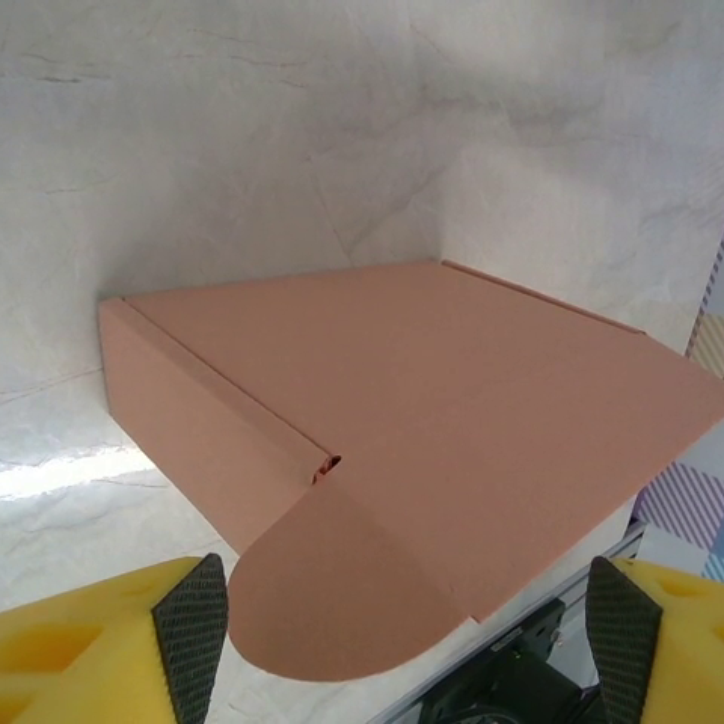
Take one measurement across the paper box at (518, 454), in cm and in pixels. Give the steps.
Real size ~ 14.0 cm
Edges: (185, 494), (703, 432)
Size in the image = sqrt((703 - 185)**2 + (494 - 432)**2) = 522 px
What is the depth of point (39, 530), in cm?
18.1
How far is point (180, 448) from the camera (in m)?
0.156
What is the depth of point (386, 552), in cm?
10.1
